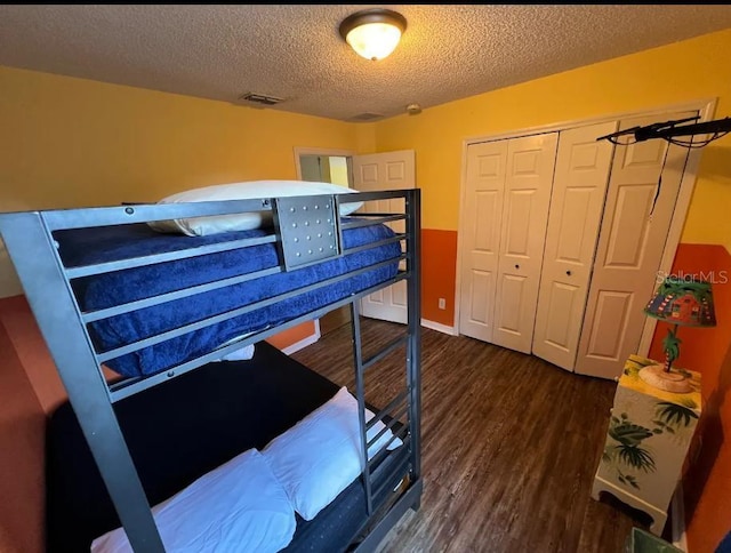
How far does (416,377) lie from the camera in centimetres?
137

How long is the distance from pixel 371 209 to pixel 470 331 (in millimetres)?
1844

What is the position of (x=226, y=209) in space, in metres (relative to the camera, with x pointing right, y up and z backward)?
(-0.32, 0.15, -0.65)

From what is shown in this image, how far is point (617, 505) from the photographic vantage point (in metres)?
1.49

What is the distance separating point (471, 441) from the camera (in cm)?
188

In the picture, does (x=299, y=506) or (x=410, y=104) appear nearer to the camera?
(x=299, y=506)

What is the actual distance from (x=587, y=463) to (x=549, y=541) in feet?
1.93

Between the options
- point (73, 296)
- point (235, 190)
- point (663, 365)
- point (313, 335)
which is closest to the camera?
point (73, 296)

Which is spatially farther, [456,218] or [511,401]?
[456,218]

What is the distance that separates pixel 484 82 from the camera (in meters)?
2.21

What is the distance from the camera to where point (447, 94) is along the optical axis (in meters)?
2.43

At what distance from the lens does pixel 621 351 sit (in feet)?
7.29

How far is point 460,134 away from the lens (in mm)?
2689

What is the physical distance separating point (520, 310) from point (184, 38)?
3100 millimetres

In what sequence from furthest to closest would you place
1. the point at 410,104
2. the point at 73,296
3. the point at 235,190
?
the point at 410,104
the point at 235,190
the point at 73,296

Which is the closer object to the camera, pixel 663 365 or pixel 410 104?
pixel 663 365

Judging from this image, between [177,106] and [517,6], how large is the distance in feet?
7.47

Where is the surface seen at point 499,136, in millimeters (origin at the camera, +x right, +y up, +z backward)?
(1177, 1227, -2473)

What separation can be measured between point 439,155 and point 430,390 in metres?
2.26

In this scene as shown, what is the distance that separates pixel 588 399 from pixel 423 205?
7.48 ft

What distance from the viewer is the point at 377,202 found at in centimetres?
343

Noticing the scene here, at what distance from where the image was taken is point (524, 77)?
2.14 metres

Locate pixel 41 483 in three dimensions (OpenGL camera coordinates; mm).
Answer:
(-1416, -907, -1233)
